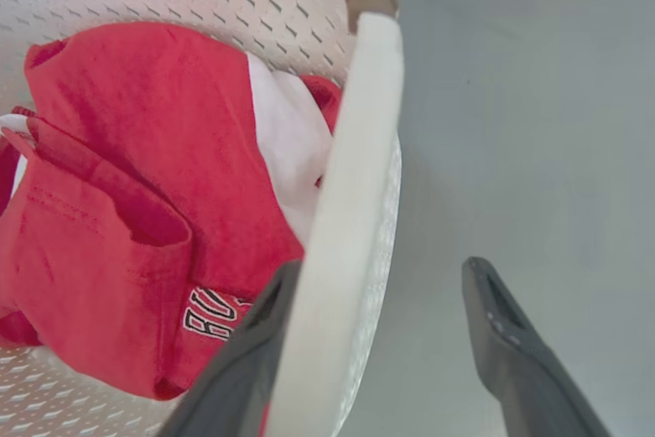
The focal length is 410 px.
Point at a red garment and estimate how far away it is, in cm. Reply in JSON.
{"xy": [139, 237], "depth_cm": 16.9}
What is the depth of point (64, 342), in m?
0.184
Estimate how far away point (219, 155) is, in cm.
17.6
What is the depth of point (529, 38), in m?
0.230
